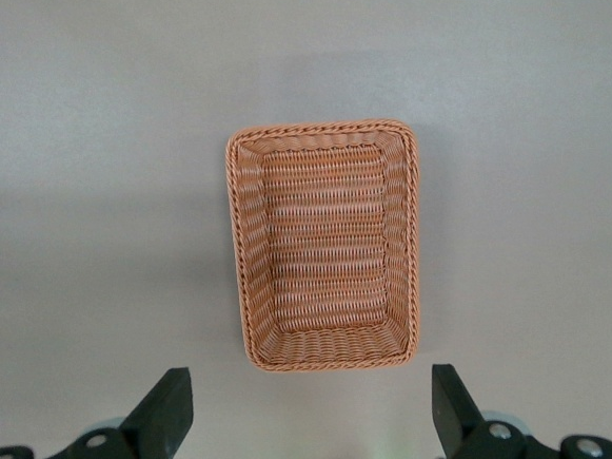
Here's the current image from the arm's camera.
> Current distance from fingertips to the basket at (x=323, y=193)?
The basket at (x=323, y=193) is located 17.0 in from the end effector's fingertips.
